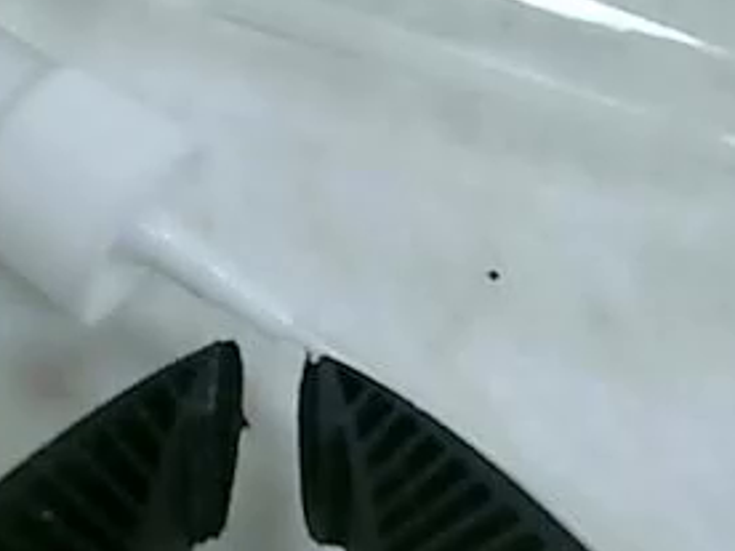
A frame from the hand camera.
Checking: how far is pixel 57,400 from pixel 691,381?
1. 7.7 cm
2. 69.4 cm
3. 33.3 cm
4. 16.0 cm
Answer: 1
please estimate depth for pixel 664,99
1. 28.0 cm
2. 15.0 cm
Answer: 2
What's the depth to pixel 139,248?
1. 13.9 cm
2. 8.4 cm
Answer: 1
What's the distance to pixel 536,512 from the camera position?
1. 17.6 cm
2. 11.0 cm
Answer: 2
